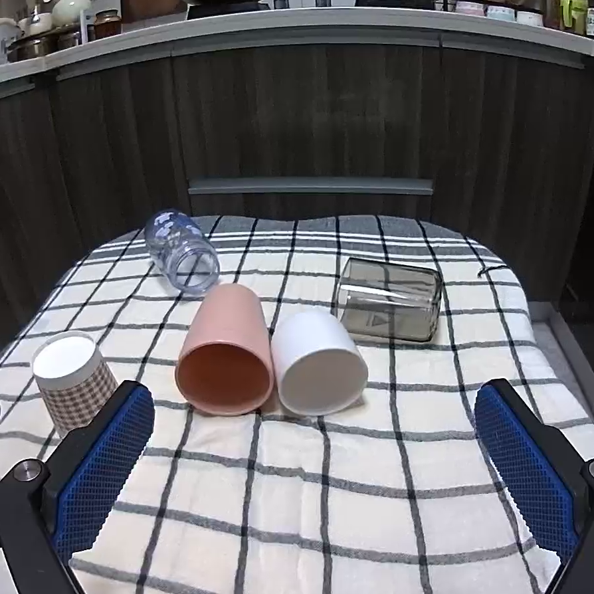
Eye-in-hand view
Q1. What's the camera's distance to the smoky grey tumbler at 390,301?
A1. around 35.8 cm

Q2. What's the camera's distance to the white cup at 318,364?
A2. around 27.7 cm

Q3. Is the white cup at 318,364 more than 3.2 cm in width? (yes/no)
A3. yes

